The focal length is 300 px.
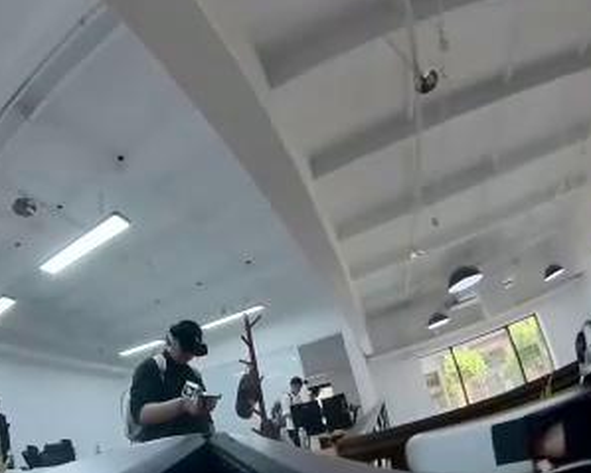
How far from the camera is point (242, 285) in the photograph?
5925 mm

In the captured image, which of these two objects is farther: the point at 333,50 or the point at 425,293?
the point at 425,293

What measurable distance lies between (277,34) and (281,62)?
0.252 m

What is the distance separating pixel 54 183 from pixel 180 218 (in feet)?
5.428

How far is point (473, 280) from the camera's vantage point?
424.0 centimetres

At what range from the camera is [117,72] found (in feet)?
6.782

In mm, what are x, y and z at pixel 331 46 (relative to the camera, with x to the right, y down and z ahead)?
(378, -1674, 2589)

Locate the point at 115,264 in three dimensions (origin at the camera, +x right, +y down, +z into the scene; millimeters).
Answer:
(-2745, 358, 4035)

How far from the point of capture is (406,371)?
6.710 meters

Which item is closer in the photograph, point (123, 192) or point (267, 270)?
point (123, 192)

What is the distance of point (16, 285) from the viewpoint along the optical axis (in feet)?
11.427

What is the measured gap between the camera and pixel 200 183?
3.430 meters

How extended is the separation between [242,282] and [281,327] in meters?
1.307

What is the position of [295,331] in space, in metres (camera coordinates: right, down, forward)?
(0.050, 1.914, 5.958)

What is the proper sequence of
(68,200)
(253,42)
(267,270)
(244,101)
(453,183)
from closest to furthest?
(244,101) → (253,42) → (68,200) → (453,183) → (267,270)

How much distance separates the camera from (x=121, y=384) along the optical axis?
5.804 metres

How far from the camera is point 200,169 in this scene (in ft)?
10.720

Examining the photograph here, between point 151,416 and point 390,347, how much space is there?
260.33 inches

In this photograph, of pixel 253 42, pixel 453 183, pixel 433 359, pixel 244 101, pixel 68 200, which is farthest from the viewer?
pixel 433 359

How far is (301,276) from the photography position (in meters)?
6.456

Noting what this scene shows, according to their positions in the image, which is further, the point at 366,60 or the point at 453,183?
the point at 453,183

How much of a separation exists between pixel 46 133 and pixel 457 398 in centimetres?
845.7

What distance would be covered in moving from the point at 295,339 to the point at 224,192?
11.537 ft
